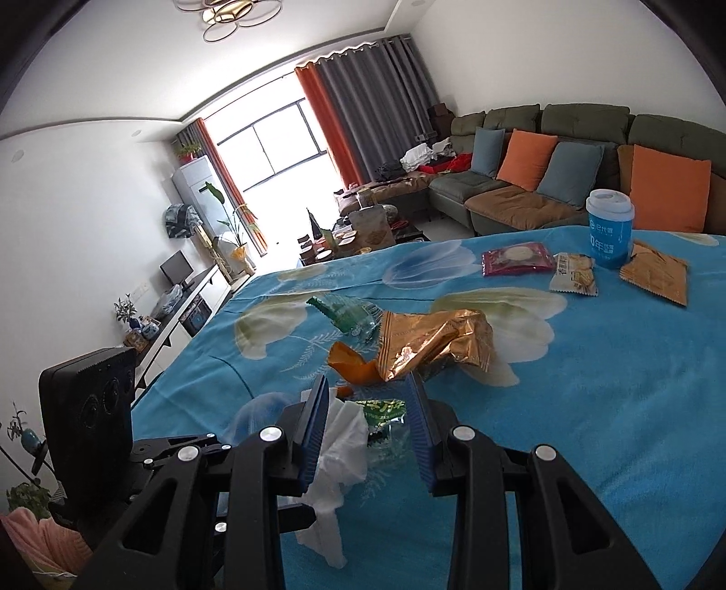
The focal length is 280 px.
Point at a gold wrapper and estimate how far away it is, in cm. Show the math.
Pixel: (427, 343)
Edges: (380, 346), (492, 344)
Span in pixels = √((492 − 380)² + (346 − 344)²) = 112 px
Physical span ≈ 8.6 cm
Depth = focal length × physical span / span in pixels = 280 × 8.6 / 112 = 21.5 cm
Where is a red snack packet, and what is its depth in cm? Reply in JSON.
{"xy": [530, 257], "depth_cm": 27.3}
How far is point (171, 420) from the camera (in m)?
0.28
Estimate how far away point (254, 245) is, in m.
3.55
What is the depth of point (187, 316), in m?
2.05
